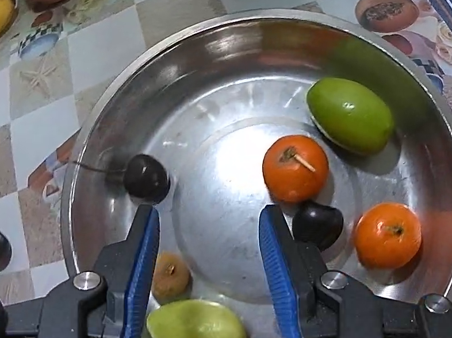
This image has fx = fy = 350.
Please tell me whether the steel bowl or the small orange at x=295, y=164 is farther from the camera.
Answer:
steel bowl
Planning a pinch grasp on the small orange at x=295, y=164: how wide is it? Report lengths in m.
Answer:
0.036
Tell me how far into the scene the green fruit at x=199, y=334 sits, measured from the camera. Report lengths in m.
Answer:
0.156
